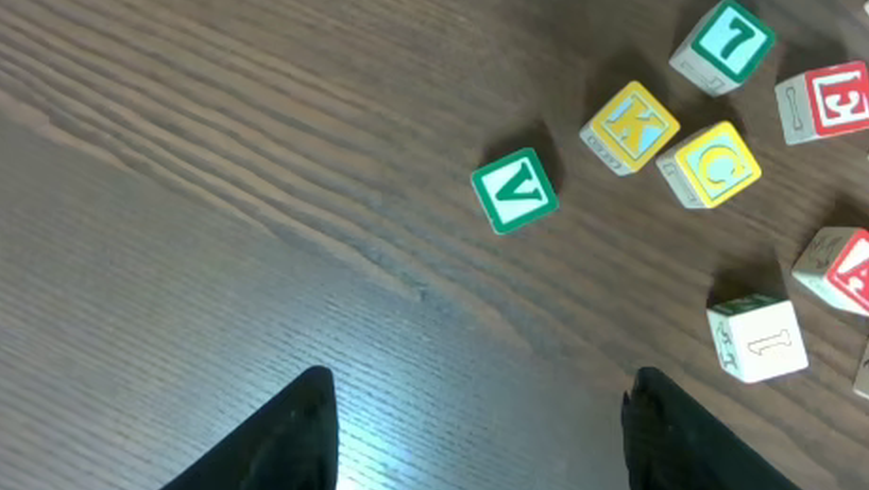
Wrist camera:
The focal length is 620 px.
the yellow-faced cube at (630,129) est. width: 1.3 in
